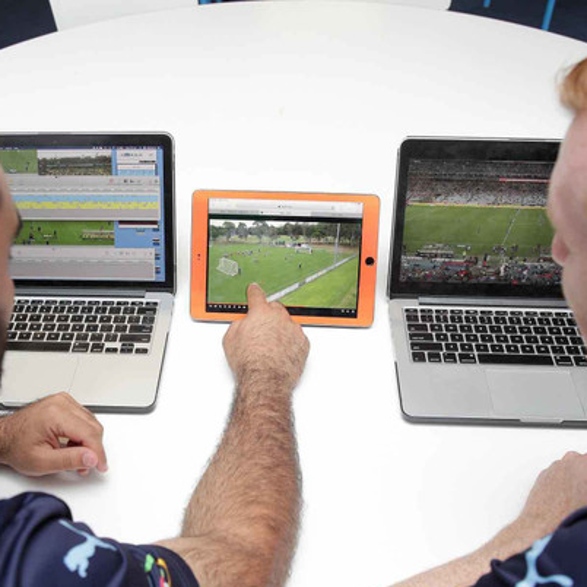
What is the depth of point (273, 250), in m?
1.360
